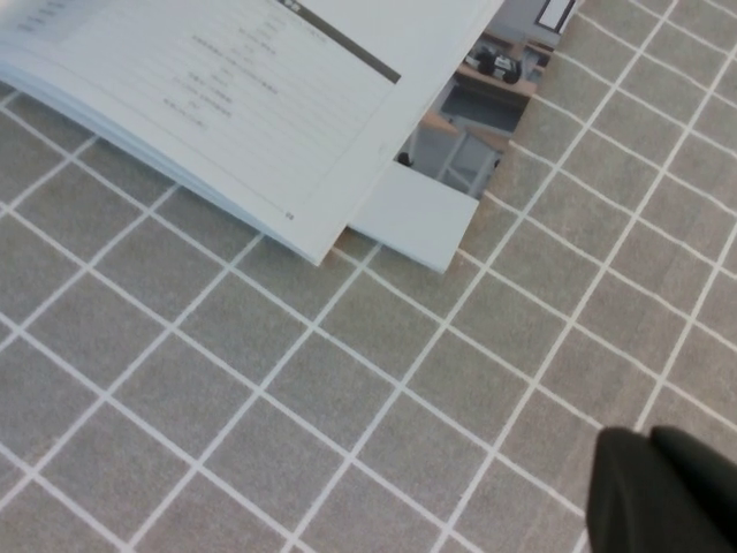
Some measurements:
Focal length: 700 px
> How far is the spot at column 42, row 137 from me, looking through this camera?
The camera is 13.2 inches from the spot at column 42, row 137.
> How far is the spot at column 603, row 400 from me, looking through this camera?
The camera is 12.6 inches from the spot at column 603, row 400.
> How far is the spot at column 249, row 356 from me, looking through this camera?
The camera is 11.9 inches from the spot at column 249, row 356.
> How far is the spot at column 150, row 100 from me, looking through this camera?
The camera is 12.7 inches from the spot at column 150, row 100.
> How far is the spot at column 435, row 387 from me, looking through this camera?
The camera is 12.2 inches from the spot at column 435, row 387.
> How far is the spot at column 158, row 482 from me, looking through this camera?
The camera is 10.8 inches from the spot at column 158, row 482.
